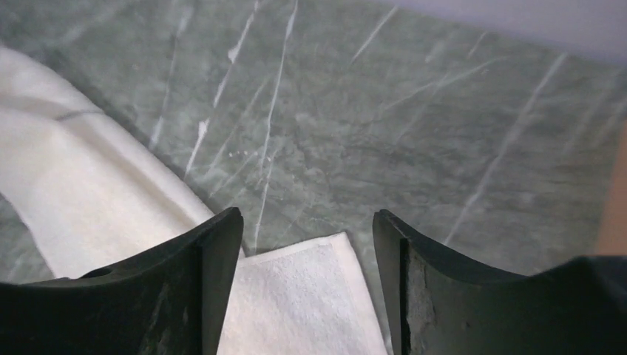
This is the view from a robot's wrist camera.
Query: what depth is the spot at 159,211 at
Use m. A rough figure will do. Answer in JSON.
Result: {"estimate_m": 0.26}
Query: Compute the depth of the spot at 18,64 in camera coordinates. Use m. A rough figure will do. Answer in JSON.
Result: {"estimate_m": 0.27}
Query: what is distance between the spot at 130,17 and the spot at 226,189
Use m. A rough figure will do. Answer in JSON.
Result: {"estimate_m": 0.19}
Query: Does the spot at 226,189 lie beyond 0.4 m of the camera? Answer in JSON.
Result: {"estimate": false}
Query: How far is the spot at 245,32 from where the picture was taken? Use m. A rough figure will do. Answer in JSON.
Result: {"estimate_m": 0.29}
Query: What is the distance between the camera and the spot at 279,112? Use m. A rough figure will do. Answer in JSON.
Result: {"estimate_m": 0.28}
